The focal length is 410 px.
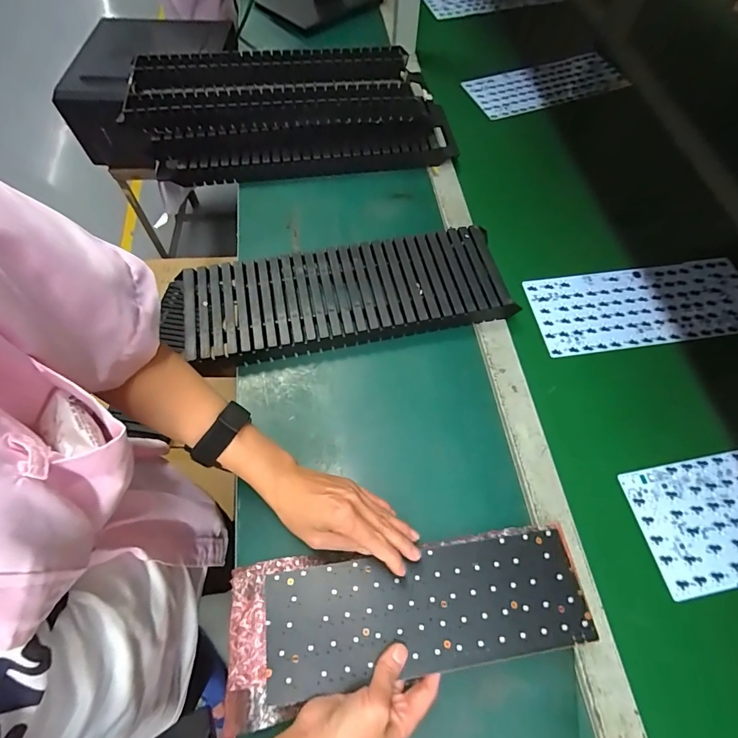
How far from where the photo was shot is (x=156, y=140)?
1.933 feet

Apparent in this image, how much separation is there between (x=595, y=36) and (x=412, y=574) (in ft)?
4.159

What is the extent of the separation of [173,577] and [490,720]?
29.5cm

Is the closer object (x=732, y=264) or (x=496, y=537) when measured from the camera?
(x=496, y=537)

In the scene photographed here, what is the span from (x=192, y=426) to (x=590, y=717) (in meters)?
0.421

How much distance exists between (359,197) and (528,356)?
14.12 inches

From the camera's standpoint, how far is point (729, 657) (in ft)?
1.795

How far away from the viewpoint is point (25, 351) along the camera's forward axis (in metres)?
0.209

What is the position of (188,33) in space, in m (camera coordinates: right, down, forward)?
(-0.488, -0.907, 1.100)

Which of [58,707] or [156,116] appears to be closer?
[58,707]

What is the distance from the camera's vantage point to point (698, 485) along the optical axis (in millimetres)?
443

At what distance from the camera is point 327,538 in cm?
35.2

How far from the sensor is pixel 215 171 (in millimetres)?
612

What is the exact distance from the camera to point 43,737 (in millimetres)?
240

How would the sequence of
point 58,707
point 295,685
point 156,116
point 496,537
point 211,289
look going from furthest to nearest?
1. point 156,116
2. point 211,289
3. point 496,537
4. point 295,685
5. point 58,707

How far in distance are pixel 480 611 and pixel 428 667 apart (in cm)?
6.4

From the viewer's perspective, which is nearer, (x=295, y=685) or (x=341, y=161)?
(x=295, y=685)

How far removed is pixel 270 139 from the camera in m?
0.606

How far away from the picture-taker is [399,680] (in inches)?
13.10

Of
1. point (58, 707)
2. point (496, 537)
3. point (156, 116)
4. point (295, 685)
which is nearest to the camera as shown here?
point (58, 707)

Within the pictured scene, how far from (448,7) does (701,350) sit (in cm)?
97.0

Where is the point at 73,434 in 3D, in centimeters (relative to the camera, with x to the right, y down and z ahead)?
(-16.2, 3.6, 22.3)

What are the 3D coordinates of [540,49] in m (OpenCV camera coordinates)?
(0.426, -0.795, 1.012)
